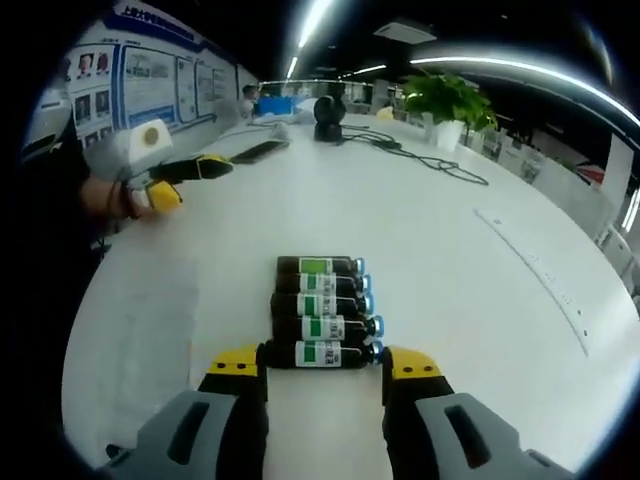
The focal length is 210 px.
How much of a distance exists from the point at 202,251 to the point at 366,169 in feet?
1.032

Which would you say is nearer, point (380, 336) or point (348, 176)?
point (380, 336)

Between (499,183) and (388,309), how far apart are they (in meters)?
0.560

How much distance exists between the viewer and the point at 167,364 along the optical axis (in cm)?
9.9

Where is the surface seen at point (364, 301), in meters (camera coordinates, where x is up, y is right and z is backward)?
(-0.036, 0.023, -0.139)

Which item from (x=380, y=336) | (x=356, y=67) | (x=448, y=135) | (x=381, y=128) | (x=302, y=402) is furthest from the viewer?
(x=356, y=67)

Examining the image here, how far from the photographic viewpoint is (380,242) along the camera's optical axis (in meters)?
0.212

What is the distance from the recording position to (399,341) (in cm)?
13.0

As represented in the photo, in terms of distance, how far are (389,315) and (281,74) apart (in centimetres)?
654.4

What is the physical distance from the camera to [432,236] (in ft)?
0.735

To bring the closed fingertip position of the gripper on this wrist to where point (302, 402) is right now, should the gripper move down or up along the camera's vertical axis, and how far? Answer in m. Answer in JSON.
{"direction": "down", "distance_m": 0.034}

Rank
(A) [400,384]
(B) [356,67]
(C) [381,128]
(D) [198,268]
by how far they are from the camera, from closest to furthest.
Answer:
1. (A) [400,384]
2. (D) [198,268]
3. (C) [381,128]
4. (B) [356,67]

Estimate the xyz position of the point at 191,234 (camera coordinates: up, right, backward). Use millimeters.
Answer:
(15, -166, -213)

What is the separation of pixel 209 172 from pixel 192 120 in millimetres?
3376

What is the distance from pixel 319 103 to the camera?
506mm

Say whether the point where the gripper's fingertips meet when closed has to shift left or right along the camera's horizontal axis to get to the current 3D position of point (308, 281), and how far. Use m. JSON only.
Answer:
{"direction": "left", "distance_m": 0.027}

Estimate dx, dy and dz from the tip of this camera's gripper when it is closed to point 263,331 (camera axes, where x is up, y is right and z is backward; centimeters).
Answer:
(-0.2, -5.8, -0.5)

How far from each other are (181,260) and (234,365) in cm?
15.7

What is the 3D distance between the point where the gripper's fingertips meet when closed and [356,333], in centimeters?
1.0

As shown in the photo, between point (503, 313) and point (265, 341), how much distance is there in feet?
0.662

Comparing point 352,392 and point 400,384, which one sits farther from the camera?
point 352,392

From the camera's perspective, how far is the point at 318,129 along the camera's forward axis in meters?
0.547

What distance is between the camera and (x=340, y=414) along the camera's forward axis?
9.2 cm

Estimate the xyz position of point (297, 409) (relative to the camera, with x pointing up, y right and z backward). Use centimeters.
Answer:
(-9.2, -1.9, -9.4)

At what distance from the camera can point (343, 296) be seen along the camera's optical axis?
0.141 m

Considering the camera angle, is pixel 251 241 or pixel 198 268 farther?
pixel 251 241

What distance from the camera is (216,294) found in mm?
153
